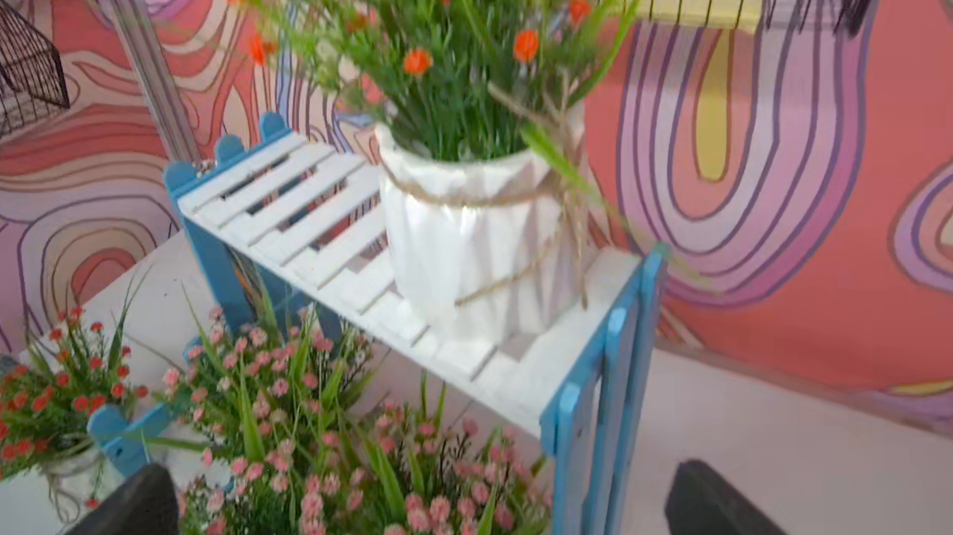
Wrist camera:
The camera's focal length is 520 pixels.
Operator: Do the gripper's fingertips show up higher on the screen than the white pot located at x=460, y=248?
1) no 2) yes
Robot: 1)
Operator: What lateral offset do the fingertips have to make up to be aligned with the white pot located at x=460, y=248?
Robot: 1.1 centimeters right
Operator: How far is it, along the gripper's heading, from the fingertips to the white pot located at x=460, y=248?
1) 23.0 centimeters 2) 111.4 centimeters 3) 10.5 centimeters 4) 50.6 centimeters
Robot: 3)
